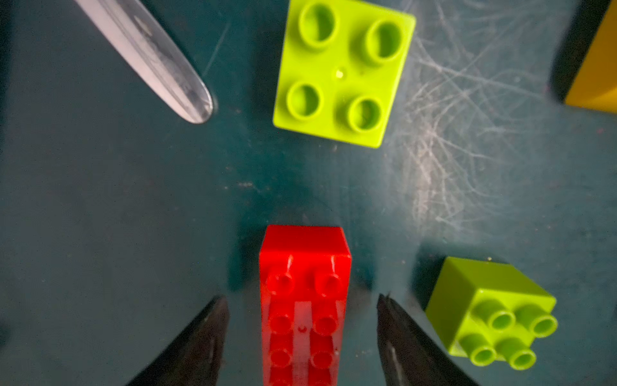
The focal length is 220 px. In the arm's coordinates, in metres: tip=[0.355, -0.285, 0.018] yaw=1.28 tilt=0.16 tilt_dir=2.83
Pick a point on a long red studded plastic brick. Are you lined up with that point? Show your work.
Long red studded plastic brick: pixel (304, 310)
Going straight down, the gripper lands at: (305, 309)
Gap right in the picture ≈ -0.001 m
Gap up in the picture ≈ 0.013 m
Picture right, in the arm's axes = (cos(yaw), sin(yaw)) = (cos(1.28), sin(1.28)) = (0.287, 0.958)
Picture up, in the arm's axes = (-sin(yaw), cos(yaw)) = (-0.958, 0.287)
Move = gap right * picture right + gap up * picture up = -0.001 * (0.287, 0.958) + 0.013 * (-0.958, 0.287) = (-0.013, 0.003) m
Goal = tip + move = (0.355, -0.285) + (-0.013, 0.003) = (0.342, -0.282) m
Distance to move = sqrt((-0.013)^2 + 0.003^2) = 0.013 m
Lined up (within 0.02 m)? 0.013 < 0.02, so yes
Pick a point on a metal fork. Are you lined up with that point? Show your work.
Metal fork: pixel (147, 56)
Going straight down, the gripper lands at: (305, 309)
Gap right in the picture ≈ -0.052 m
Gap up in the picture ≈ 0.093 m
Picture right, in the arm's axes = (cos(yaw), sin(yaw)) = (cos(1.28), sin(1.28)) = (0.287, 0.958)
Picture up, in the arm's axes = (-sin(yaw), cos(yaw)) = (-0.958, 0.287)
Move = gap right * picture right + gap up * picture up = -0.052 * (0.287, 0.958) + 0.093 * (-0.958, 0.287) = (-0.104, -0.023) m
Goal = tip + move = (0.355, -0.285) + (-0.104, -0.023) = (0.251, -0.308) m
Distance to move = sqrt((-0.104)^2 + (-0.023)^2) = 0.107 m
Lined up (within 0.02 m)? 0.107 >= 0.02, so no
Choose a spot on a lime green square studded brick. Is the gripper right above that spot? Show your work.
Lime green square studded brick: pixel (344, 71)
Going straight down, the gripper lands at: (305, 309)
Gap right in the picture ≈ 0.012 m
Gap up in the picture ≈ 0.087 m
Picture right, in the arm's axes = (cos(yaw), sin(yaw)) = (cos(1.28), sin(1.28)) = (0.287, 0.958)
Picture up, in the arm's axes = (-sin(yaw), cos(yaw)) = (-0.958, 0.287)
Move = gap right * picture right + gap up * picture up = 0.012 * (0.287, 0.958) + 0.087 * (-0.958, 0.287) = (-0.080, 0.036) m
Goal = tip + move = (0.355, -0.285) + (-0.080, 0.036) = (0.275, -0.249) m
Distance to move = sqrt((-0.080)^2 + 0.036^2) = 0.088 m
Lined up (within 0.02 m)? 0.088 >= 0.02, so no
